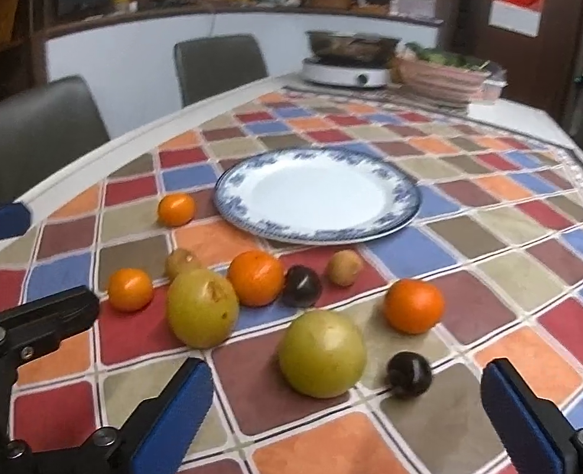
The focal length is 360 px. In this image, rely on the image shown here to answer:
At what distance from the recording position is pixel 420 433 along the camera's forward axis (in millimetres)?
170

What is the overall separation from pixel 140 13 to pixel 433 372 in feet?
4.443

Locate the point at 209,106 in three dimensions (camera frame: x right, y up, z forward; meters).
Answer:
(-0.179, 0.277, 0.730)

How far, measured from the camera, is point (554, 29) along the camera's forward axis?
5.332 ft

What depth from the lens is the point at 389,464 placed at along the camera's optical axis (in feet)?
0.513

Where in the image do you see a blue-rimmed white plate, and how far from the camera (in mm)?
[235, 205], 353 mm

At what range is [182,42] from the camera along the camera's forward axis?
909 millimetres

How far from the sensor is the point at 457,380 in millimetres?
197

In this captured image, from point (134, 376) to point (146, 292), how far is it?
0.206 feet

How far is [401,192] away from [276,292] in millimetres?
205

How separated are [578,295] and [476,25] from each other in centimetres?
235.7

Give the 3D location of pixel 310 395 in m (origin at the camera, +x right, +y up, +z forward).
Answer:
(0.009, -0.086, 0.186)

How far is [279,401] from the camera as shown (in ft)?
0.633

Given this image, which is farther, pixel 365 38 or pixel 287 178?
pixel 365 38

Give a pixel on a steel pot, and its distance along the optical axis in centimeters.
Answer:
[351,57], 84.4 centimeters

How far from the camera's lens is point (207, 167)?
460 millimetres

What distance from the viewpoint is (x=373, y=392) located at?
19.5cm

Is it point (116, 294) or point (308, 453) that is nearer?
point (308, 453)

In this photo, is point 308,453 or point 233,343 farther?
point 233,343
